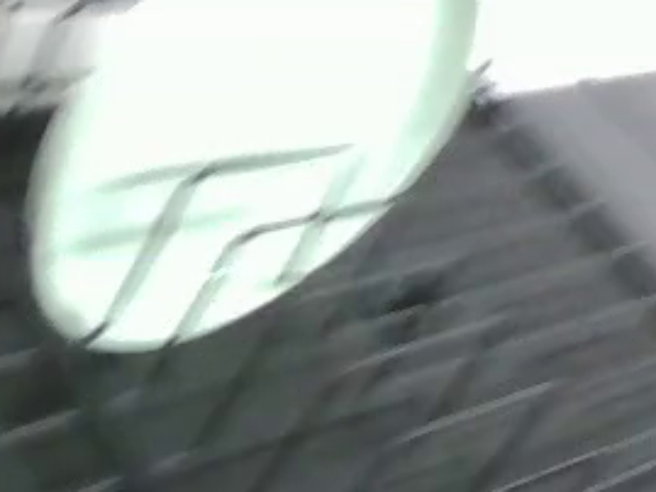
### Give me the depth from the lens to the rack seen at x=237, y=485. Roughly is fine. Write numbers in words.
Five hundred seventy-one millimetres

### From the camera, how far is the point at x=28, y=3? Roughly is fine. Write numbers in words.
Six hundred ten millimetres

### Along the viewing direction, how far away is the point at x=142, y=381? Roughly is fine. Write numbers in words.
Five hundred eighty-seven millimetres

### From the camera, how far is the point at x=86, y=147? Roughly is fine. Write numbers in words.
Five hundred four millimetres

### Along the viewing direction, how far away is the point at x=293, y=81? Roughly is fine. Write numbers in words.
Five hundred sixty millimetres

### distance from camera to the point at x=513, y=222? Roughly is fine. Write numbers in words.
Eight hundred nine millimetres

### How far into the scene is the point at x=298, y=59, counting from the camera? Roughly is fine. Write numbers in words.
Five hundred fifty-two millimetres

